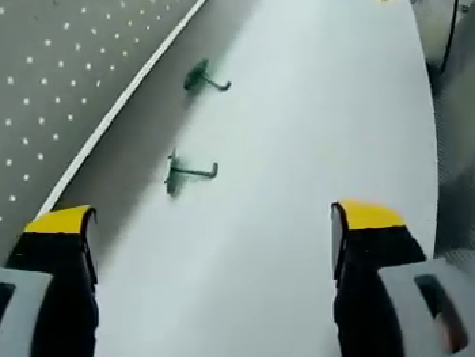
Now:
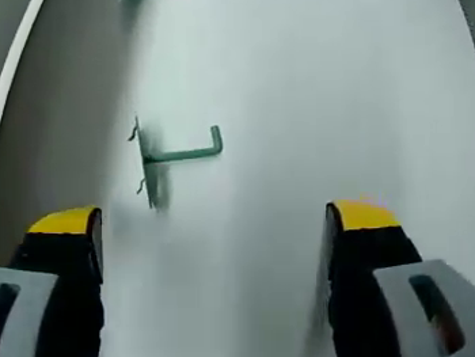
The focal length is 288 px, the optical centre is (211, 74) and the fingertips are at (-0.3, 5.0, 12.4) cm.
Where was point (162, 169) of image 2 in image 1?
[181, 179]
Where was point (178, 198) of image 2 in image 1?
[187, 202]
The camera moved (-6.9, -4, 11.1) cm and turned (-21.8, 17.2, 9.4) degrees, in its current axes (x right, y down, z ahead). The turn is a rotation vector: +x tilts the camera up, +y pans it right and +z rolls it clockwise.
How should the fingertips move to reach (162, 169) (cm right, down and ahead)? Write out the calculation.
In image 1: (181, 179)
Lens distortion: small
With the camera's turn undone = (181, 179) rotated by (21.8, -17.2, -9.4) degrees = (102, 79)
Parallax in y = 79 - 169 = -90 px
Pixels from centre = 79 - 74 = 5 px
Depth = (focal length * move down - pixels from centre * move ahead) / parallax = (288 * (-4) - 5 * 11.1) / (-90) = (-1152 - 55.5) / (-90) = -1207.5 / (-90) = 13.4 cm
Right of the camera ≈ -2.4 cm
Down from the camera ≈ 4.6 cm
Offset = (right, down, depth) - fingertips = (-2.4, 4.6, 13.4) - (-0.3, 5.0, 12.4) = (-2.1, -0.4, 1.0) cm
Would closing now pinch that exact spot? maybe
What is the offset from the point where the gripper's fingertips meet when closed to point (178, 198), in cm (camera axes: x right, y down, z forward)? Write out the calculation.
In image 1: (187, 202)
Lens distortion: large, but it has little effect on this depth
With the camera's turn undone = (187, 202) rotated by (21.8, -17.2, -9.4) degrees = (113, 98)
Parallax in y = 98 - 198 = -100 px
Pixels from centre = 98 - 74 = 24 px
Depth = (focal length * move down - pixels from centre * move ahead) / parallax = (288 * (-4) - 24 * 11.1) / (-100) = (-1152 - 266.4) / (-100) = -1418.4 / (-100) = 14.2 cm
Right of the camera ≈ -1.8 cm
Down from the camera ≈ 6.6 cm
Offset = (right, down, depth) - fingertips = (-1.8, 6.6, 14.2) - (-0.3, 5.0, 12.4) = (-1.5, 1.6, 1.8) cm
Would closing now pinch that exact spot? no
